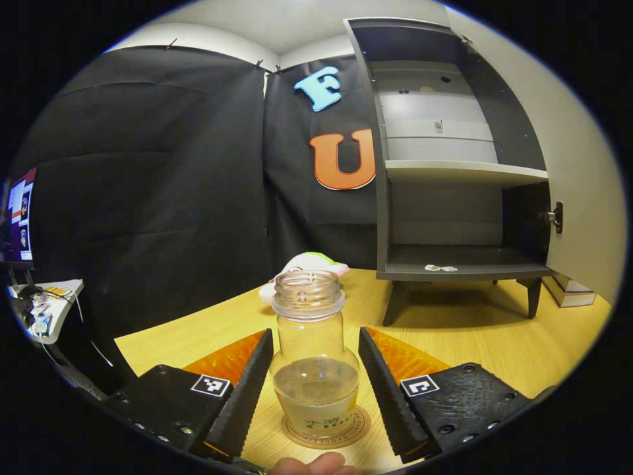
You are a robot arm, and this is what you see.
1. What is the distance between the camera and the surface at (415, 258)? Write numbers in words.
forty centimetres
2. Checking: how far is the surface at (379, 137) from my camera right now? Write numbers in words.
thirty centimetres
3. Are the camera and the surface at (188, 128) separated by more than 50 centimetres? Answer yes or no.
yes
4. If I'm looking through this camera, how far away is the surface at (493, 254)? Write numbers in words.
thirty-five centimetres
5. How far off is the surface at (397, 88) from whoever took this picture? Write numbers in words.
forty-seven centimetres
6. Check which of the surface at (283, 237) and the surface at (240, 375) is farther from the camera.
the surface at (283, 237)
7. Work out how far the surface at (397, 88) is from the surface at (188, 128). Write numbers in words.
eighty centimetres
